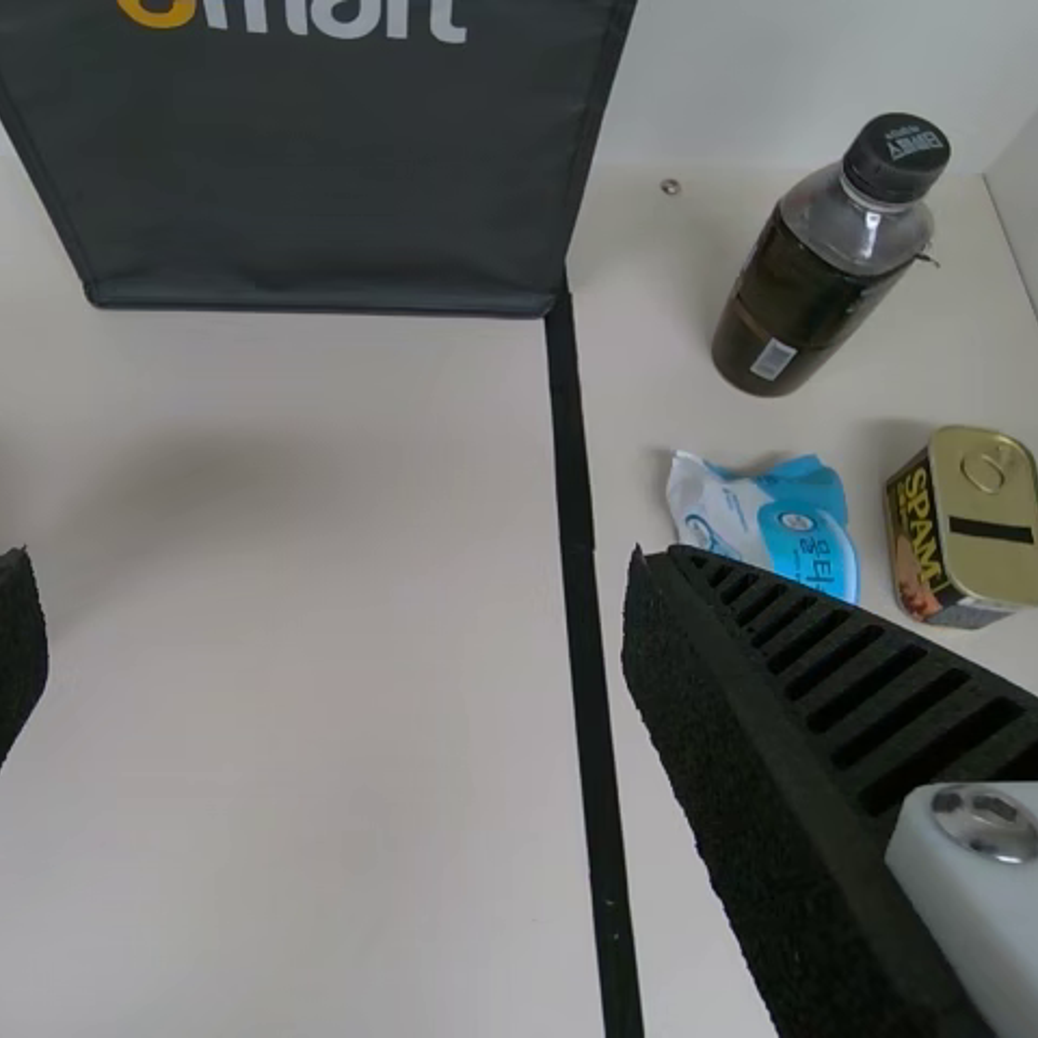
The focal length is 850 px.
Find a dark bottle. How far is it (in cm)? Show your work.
Location: (842, 236)
Endpoints: (724, 373), (936, 127)
Apparent span = √((936 - 724)² + (373 - 127)²) = 325 px
Actual span ≈ 16.5 cm
Depth = focal length × actual span / apparent span = 850 × 16.5 / 325 = 43.2 cm
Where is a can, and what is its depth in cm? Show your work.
Location: (963, 507)
Endpoints: (945, 429), (985, 624)
Apparent span = √((985 - 945)² + (624 - 429)²) = 199 px
Actual span ≈ 10.4 cm
Depth = focal length × actual span / apparent span = 850 × 10.4 / 199 = 44.4 cm
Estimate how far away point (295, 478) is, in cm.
48.6
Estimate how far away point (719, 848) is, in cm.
8.5
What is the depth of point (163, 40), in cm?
37.8
